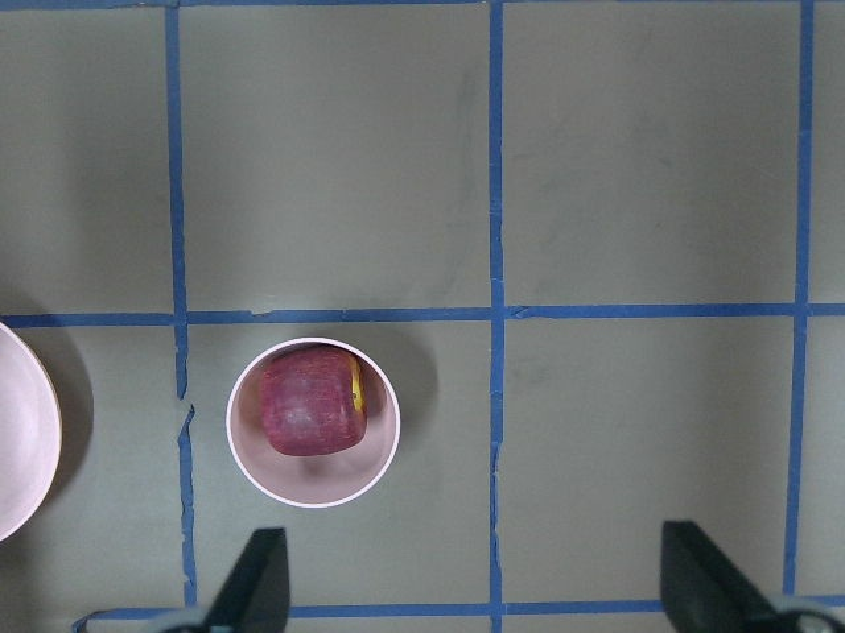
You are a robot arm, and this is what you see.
width of the apple @ (312, 385) in scene (centimeters):
7.0
the apple @ (312, 385) depth estimate (centimeters):
41.5
camera-to-bowl @ (321, 480) distance (centimeters):
45.1
the bowl @ (321, 480) span across (centimeters):
11.9
estimated 3D distance, the bowl @ (321, 480) to the apple @ (312, 385) (centimeters):
8.2
